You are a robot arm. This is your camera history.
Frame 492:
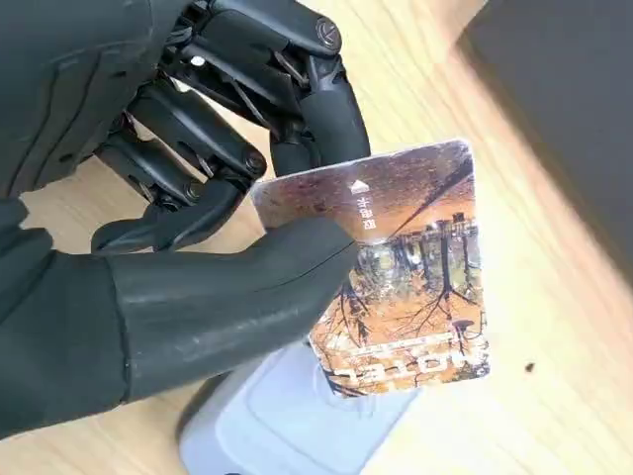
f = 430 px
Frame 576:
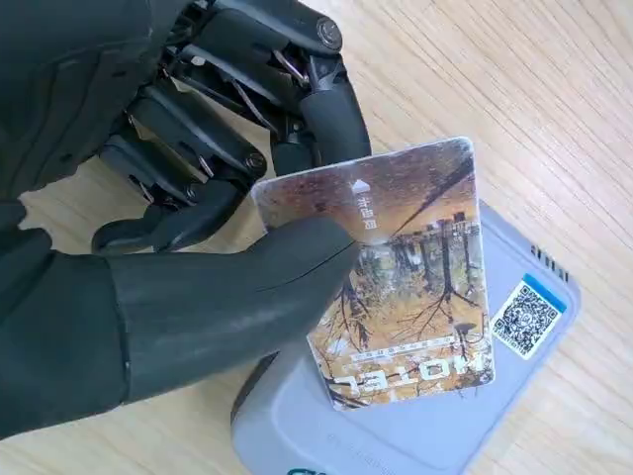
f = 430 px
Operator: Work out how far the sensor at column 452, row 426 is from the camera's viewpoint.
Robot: About 16.6cm.
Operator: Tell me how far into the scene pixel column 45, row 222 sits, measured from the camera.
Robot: 16.3cm, roughly.
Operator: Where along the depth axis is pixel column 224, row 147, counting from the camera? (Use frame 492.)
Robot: Approximately 15.7cm.
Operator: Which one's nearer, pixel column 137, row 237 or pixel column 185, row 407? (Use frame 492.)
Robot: pixel column 137, row 237
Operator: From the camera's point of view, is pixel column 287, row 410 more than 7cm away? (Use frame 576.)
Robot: Yep
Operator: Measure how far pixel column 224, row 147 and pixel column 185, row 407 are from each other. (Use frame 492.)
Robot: Straight line: 13.4cm.
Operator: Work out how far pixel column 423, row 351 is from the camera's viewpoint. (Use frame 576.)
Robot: Maybe 15.6cm.
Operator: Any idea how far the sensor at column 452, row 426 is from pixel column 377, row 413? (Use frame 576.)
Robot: About 3.2cm apart.
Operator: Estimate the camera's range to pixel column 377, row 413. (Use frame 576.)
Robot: 16.0cm.
